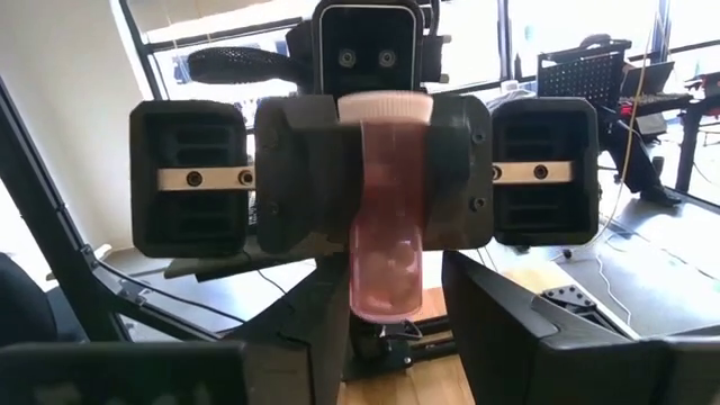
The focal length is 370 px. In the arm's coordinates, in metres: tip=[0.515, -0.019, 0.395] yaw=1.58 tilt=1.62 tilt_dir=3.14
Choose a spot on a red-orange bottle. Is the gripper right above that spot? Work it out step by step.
Red-orange bottle: at (385, 253)
Where the gripper would land: (407, 296)
Gap right in the picture ~ -0.005 m
Gap up in the picture ~ 0.008 m
Picture right, in the arm's axes = (cos(yaw), sin(yaw)) = (cos(1.58), sin(1.58)) = (-0.009, 1.000)
Picture up, in the arm's axes = (-sin(yaw), cos(yaw)) = (-1.000, -0.009)
Move = gap right * picture right + gap up * picture up = -0.005 * (-0.009, 1.000) + 0.008 * (-1.000, -0.009) = (-0.008, -0.005) m
Target = tip + move = (0.515, -0.019) + (-0.008, -0.005) = (0.507, -0.024) m
Distance to move = sqrt((-0.008)**2 + (-0.005)**2) = 0.009 m
Lined up (within 0.02 m)? 0.009 < 0.02, so yes
